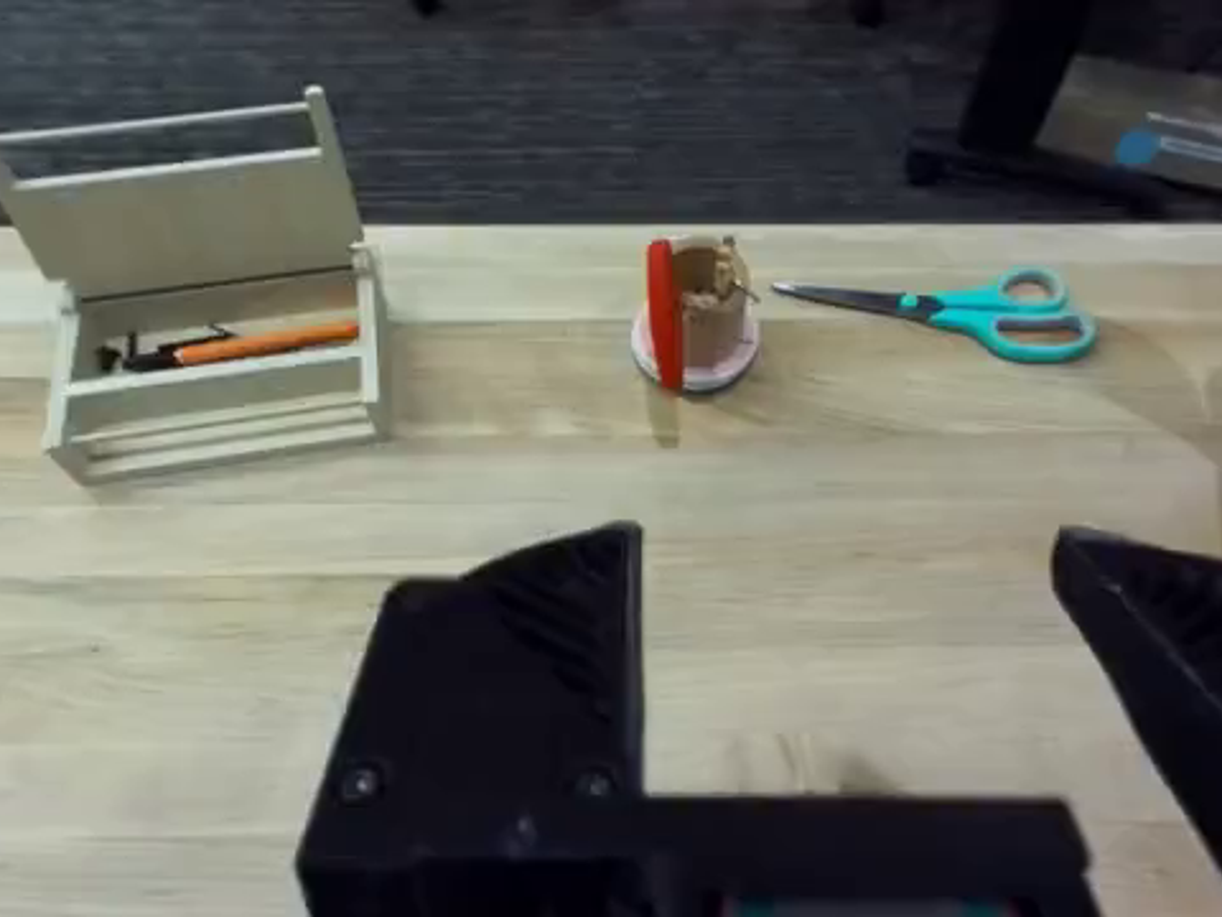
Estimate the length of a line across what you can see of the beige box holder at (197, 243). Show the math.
Physical size ≈ 18.9 cm
Edge pixels: (62, 298), (374, 252)
Size in the image = √((374 − 62)² + (298 − 252)²) = 315 px
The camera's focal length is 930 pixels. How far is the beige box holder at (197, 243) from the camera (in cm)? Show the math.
Depth = focal length × physical size / size in the image = 930 × 18.9 / 315 = 55.8 cm
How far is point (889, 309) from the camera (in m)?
0.617
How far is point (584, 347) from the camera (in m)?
0.607
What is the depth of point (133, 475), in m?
0.550
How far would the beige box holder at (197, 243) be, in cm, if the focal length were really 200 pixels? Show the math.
Depth = focal length × physical size / size in the image = 200 × 18.9 / 315 = 12.0 cm
